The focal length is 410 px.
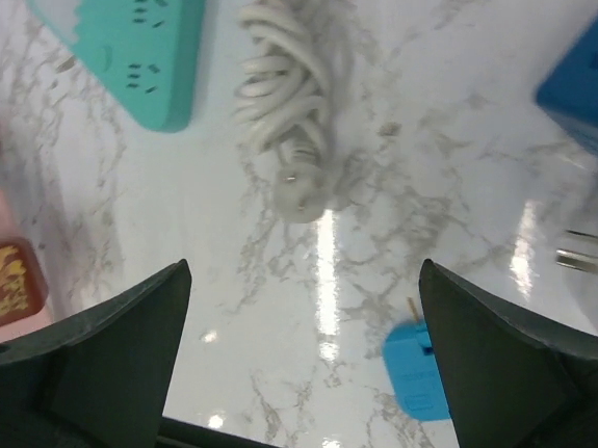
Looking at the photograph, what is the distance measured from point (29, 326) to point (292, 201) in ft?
0.737

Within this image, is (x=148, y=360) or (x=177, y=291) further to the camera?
(x=177, y=291)

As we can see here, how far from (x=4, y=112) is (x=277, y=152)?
30.0 centimetres

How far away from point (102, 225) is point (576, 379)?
358mm

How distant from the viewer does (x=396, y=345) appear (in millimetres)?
242

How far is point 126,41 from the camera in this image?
0.880 ft

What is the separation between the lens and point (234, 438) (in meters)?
0.325

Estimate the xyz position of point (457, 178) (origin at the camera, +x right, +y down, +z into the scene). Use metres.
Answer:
(0.091, -0.026, 0.231)

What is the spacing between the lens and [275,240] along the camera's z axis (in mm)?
284

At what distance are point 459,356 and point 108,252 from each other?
316 millimetres

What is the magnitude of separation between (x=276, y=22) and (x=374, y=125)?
82 millimetres

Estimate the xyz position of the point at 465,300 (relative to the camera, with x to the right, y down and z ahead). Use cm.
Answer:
(4.4, 2.0, 10.6)

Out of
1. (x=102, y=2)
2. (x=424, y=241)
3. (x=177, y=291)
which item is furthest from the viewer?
(x=102, y=2)

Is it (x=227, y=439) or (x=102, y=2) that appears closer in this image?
(x=102, y=2)

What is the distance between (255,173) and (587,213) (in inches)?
7.83

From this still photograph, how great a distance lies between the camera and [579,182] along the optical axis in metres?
0.207

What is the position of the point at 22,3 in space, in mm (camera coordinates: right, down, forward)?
(-242, -193, 355)

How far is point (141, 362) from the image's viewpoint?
0.109m

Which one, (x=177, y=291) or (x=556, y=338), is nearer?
(x=556, y=338)

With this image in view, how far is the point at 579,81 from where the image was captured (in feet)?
0.522

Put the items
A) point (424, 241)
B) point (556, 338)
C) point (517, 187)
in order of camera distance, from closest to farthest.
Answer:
point (556, 338), point (517, 187), point (424, 241)

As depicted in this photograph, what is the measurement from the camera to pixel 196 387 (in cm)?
33.0

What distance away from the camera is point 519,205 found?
22.0cm
